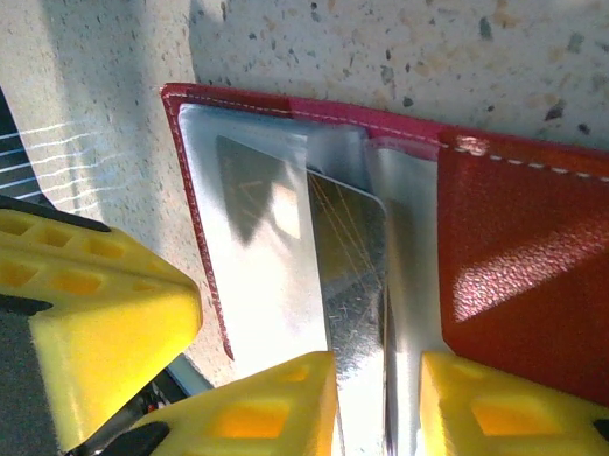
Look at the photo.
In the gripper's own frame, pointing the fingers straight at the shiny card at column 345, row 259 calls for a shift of 0.6 centimetres to the left and 2.2 centimetres up.
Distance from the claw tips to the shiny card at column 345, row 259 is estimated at 2.5 centimetres.
